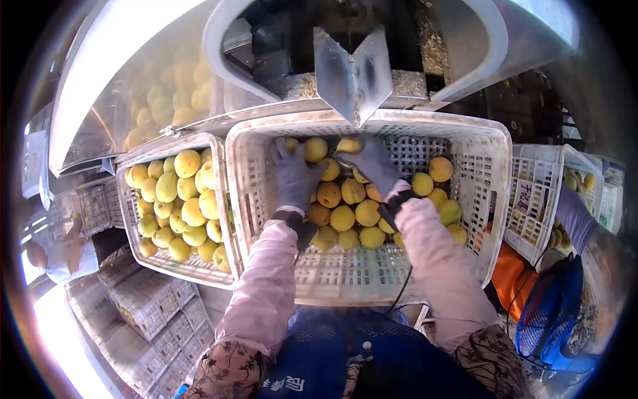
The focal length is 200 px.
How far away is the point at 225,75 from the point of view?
119 millimetres

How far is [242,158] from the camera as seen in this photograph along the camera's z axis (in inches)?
14.24

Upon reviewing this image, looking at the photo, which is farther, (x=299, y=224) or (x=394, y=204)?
(x=299, y=224)

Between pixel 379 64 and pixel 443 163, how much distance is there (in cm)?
37.7

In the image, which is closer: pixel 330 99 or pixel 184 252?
pixel 330 99

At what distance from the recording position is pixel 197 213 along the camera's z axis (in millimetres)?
424

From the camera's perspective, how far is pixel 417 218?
33.6cm

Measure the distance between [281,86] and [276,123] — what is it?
0.087 metres

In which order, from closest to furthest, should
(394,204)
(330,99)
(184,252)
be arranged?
1. (330,99)
2. (394,204)
3. (184,252)

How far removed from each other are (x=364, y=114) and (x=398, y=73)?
0.072m

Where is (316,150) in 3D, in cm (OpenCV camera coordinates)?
(-3.1, -14.2, 51.6)

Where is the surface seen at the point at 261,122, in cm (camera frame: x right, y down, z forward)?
(-11.1, -13.6, 30.7)

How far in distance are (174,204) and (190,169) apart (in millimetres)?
159

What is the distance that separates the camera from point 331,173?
53.7cm

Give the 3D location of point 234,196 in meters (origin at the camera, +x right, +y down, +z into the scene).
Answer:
(-0.171, -0.016, 0.345)

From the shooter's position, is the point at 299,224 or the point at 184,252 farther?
the point at 184,252

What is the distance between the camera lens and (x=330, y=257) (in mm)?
545

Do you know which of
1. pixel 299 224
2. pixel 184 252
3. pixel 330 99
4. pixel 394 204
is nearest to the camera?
pixel 330 99

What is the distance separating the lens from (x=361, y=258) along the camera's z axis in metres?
0.535

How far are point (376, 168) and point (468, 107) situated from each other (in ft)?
4.444

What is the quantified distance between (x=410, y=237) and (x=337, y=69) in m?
0.299

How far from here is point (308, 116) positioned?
0.294 metres

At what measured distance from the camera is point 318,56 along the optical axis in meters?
0.185
